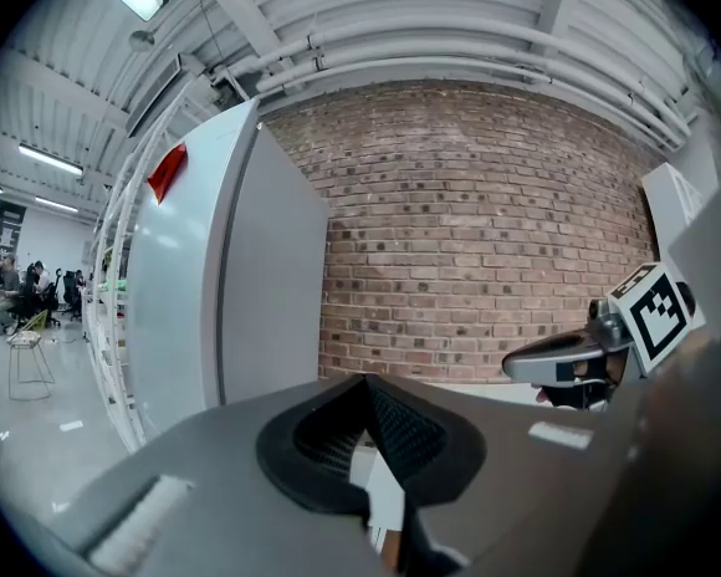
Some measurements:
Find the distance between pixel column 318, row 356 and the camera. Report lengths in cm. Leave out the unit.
85.8
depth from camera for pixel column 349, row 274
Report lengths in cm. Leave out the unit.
84.3
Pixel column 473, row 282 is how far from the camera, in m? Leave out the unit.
0.712
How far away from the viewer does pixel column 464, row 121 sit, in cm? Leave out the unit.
74.0
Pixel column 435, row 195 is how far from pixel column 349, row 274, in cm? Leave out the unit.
54.1
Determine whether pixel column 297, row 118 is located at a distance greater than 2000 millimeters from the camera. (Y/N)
N
